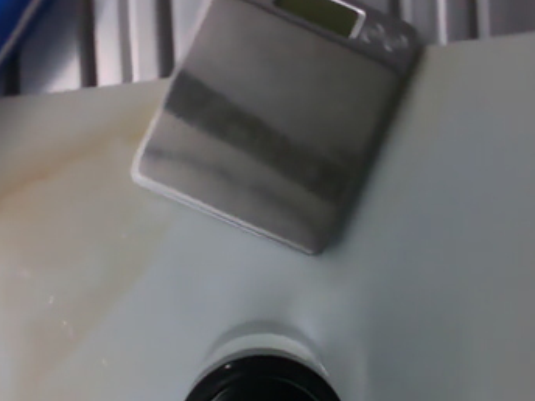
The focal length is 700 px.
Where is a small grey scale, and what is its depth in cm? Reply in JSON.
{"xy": [271, 122], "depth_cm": 34.4}
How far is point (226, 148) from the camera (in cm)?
34.4
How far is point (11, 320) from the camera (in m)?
0.36
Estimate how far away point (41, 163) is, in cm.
35.7
